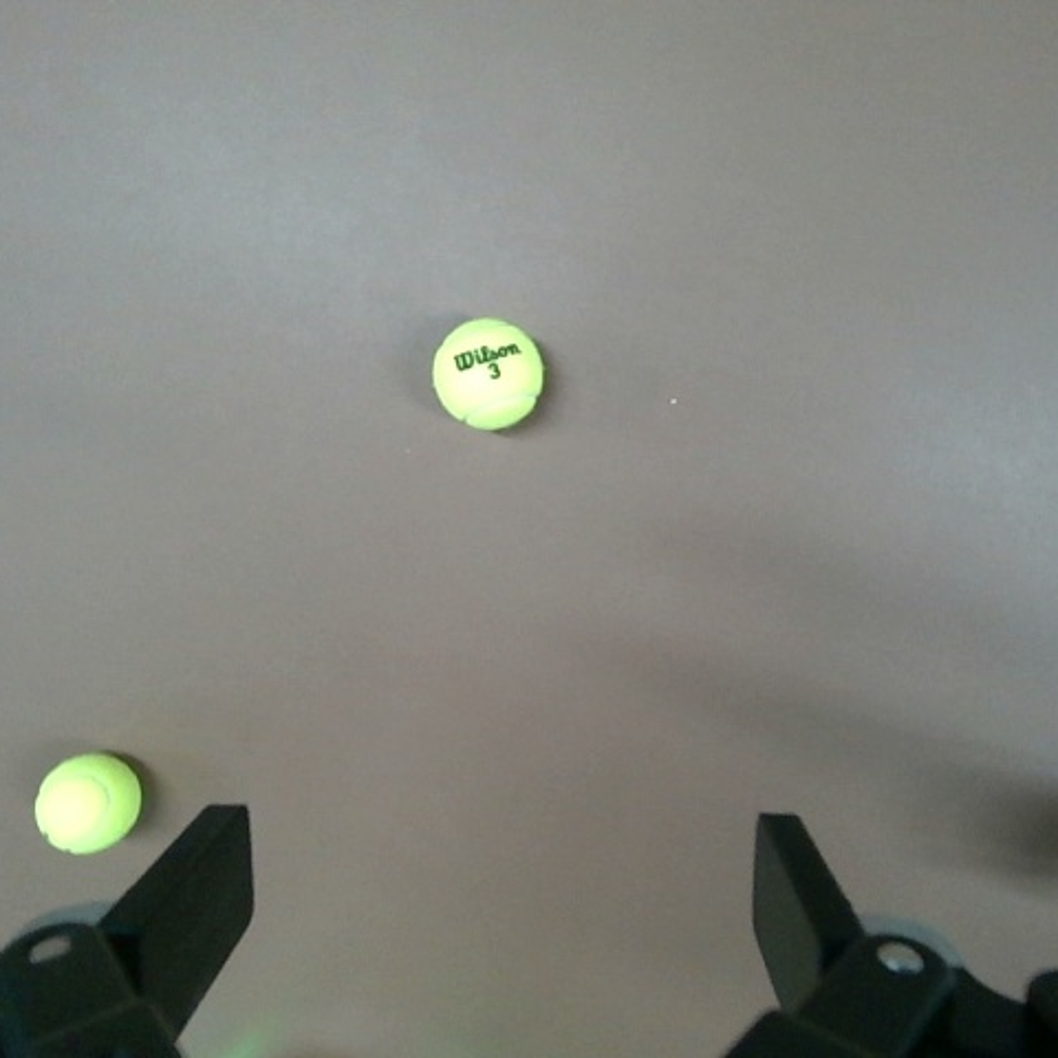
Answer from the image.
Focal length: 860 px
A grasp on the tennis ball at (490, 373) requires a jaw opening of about 0.067 meters.
